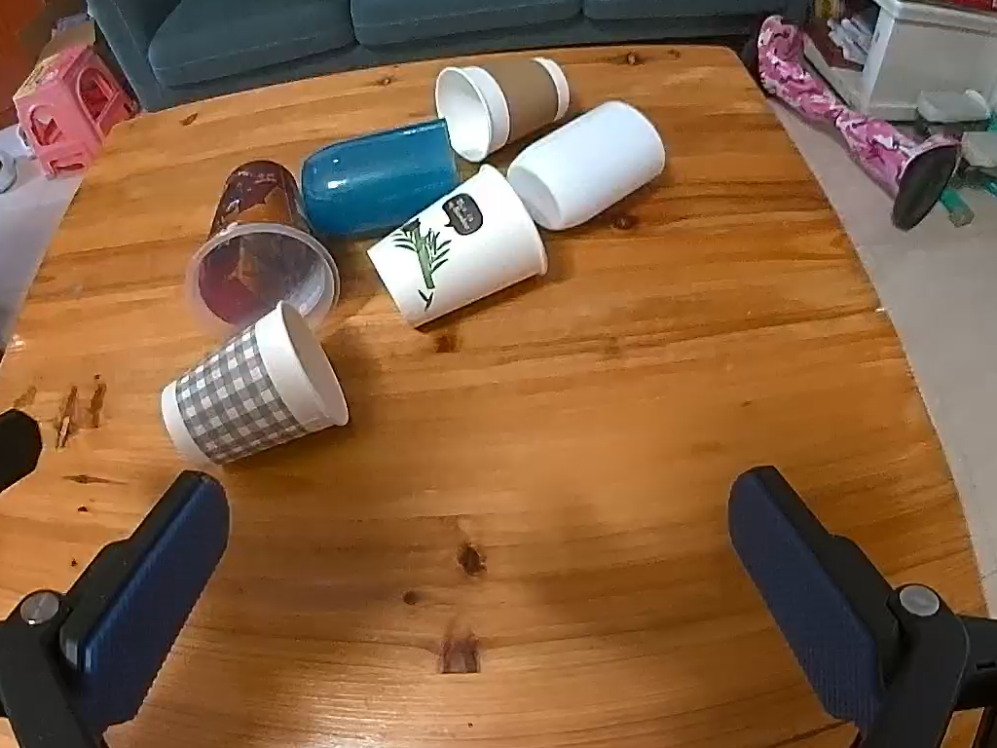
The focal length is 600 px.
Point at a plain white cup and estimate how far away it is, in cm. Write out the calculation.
Location: (589, 164)
Opposite edges: (564, 125), (612, 207)
Size in pixels = √((612 − 564)² + (207 − 125)²) = 95 px
Physical size ≈ 6.0 cm
Distance = focal length × physical size / size in pixels = 600 × 6.0 / 95 = 37.9 cm
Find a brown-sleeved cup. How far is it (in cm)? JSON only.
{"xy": [501, 105], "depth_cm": 39.3}
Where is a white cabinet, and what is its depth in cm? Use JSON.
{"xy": [915, 27], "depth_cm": 108.6}
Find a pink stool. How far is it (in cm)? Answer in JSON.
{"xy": [68, 105], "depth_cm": 143.3}
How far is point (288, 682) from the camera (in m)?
0.234
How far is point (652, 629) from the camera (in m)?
0.238
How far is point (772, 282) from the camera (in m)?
0.347
